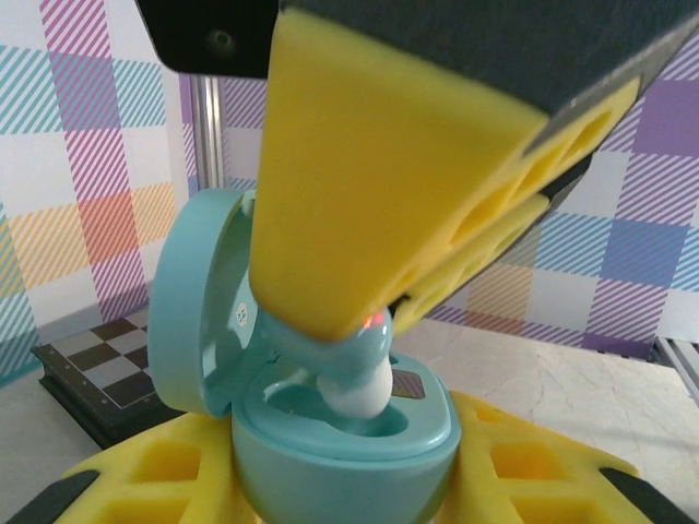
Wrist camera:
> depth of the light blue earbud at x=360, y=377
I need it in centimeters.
about 6.3 centimeters
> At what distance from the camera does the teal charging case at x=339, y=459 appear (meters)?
about 0.057 meters
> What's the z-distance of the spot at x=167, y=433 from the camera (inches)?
about 2.7 inches
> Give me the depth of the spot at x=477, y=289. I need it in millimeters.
about 682 millimeters
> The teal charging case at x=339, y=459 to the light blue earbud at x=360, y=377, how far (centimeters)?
about 1.2 centimeters
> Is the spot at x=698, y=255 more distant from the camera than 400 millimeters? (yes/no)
yes
